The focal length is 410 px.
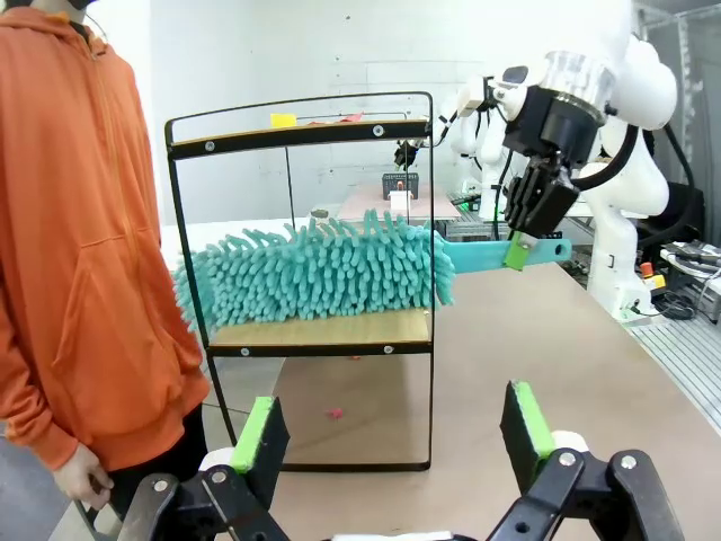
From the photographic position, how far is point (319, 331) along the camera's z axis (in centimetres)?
36.4

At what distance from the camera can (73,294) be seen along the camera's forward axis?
1.210 ft

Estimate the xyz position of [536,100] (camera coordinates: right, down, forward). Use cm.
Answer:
(15.5, -17.5, 32.6)

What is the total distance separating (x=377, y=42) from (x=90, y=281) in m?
3.460

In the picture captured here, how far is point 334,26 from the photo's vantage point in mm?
3030

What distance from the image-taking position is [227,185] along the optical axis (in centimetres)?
263.4

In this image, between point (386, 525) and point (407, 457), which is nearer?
point (386, 525)

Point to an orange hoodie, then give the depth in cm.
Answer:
(79, 225), 37.5 cm

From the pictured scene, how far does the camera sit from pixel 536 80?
0.334 metres

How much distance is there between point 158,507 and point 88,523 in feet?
4.757

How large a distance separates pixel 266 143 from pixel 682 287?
1299 mm

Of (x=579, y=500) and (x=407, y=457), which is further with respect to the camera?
(x=407, y=457)

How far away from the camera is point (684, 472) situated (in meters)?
0.322

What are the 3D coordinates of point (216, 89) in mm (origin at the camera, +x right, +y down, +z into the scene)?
(-1013, -1340, 2355)

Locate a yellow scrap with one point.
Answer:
[283, 120]

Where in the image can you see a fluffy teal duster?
(317,272)

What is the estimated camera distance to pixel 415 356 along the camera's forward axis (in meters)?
0.615

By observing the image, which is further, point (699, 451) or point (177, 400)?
point (177, 400)

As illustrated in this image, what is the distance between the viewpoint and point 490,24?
296.1cm

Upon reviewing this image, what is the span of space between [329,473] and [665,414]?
431 millimetres
